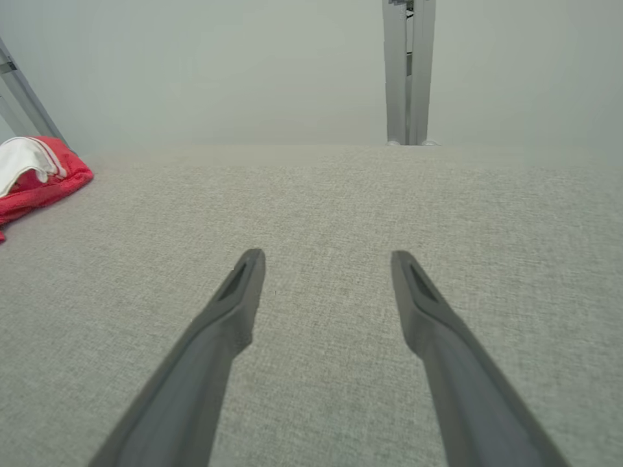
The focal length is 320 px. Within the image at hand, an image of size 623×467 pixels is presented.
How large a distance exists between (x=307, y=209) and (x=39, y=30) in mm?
941

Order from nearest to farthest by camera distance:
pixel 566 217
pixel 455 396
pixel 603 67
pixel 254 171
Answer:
pixel 455 396
pixel 566 217
pixel 254 171
pixel 603 67

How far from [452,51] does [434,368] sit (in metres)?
0.57

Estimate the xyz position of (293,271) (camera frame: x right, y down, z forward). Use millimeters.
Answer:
(-12, 25, 210)

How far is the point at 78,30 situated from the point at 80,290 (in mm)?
780

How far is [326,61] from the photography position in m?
0.58

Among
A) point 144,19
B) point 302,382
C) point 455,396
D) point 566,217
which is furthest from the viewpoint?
point 144,19

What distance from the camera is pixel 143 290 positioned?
0.22 metres

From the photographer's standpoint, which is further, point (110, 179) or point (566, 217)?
point (110, 179)

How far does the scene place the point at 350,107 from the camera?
24.48 inches

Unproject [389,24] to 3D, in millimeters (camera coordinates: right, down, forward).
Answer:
(127, -341, 514)

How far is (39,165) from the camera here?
34.7cm

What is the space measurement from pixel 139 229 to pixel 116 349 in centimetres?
12.4

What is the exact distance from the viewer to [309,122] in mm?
671

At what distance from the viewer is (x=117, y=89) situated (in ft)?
2.57

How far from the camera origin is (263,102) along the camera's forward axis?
0.68 m

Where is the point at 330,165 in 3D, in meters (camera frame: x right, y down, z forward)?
(0.020, -0.068, 0.320)

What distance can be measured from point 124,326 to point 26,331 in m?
0.08

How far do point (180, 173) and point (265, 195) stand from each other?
134 mm

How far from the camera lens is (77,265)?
0.856 feet

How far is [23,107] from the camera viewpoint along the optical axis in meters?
0.85

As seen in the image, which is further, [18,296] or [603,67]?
[603,67]

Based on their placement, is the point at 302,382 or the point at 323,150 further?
the point at 323,150
